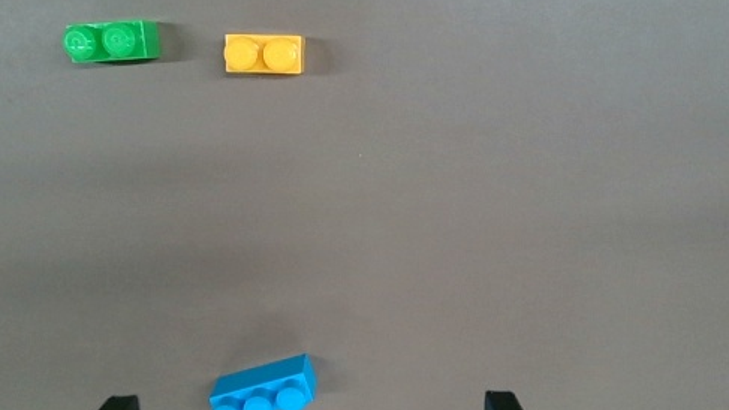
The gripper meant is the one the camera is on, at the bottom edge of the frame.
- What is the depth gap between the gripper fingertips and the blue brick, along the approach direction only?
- 37.1 cm.
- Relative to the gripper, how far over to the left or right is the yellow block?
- Left: 6.1 cm.
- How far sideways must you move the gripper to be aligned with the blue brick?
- Left: 7.5 cm.
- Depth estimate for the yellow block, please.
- 47.0 cm.
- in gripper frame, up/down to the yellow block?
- Up: 14.1 cm.
